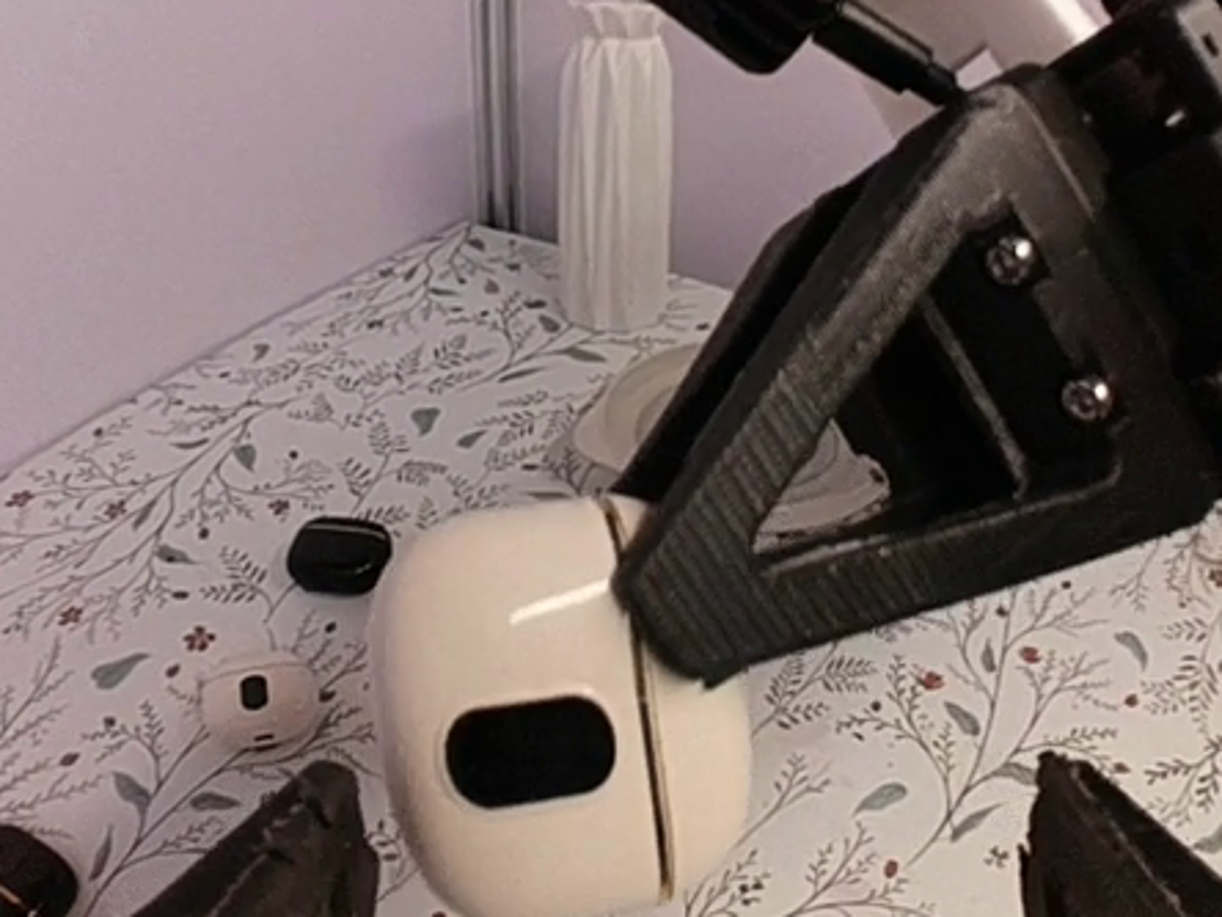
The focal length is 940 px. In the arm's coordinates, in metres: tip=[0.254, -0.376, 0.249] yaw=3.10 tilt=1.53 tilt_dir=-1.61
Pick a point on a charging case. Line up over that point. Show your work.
Charging case: pixel (568, 780)
Spot straight below the gripper: (695, 842)
Gap right in the picture ~ -0.015 m
Gap up in the picture ~ 0.003 m
Picture right, in the arm's axes = (cos(yaw), sin(yaw)) = (cos(3.10), sin(3.10)) = (-0.999, 0.042)
Picture up, in the arm's axes = (-sin(yaw), cos(yaw)) = (-0.042, -0.999)
Move = gap right * picture right + gap up * picture up = -0.015 * (-0.999, 0.042) + 0.003 * (-0.042, -0.999) = (0.015, -0.004) m
Goal = tip + move = (0.254, -0.376) + (0.015, -0.004) = (0.269, -0.380) m
Length of the move = sqrt(0.015**2 + (-0.004)**2) = 0.016 m
Lined up to begin with (within 0.02 m)? 0.016 < 0.02, so yes
